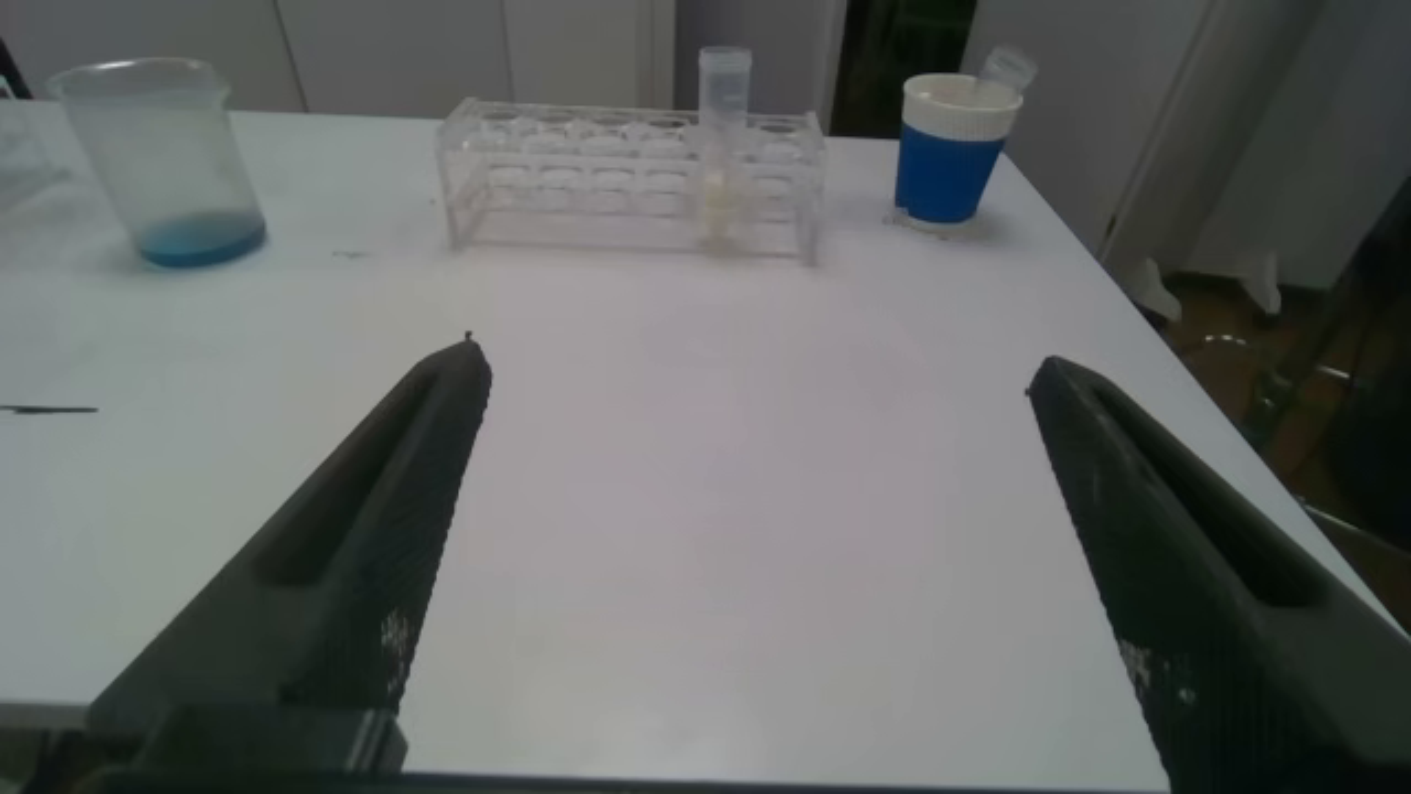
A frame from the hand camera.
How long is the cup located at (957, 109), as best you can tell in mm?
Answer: 104 mm.
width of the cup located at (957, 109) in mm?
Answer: 64 mm.
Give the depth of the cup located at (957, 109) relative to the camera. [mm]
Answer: 450 mm.
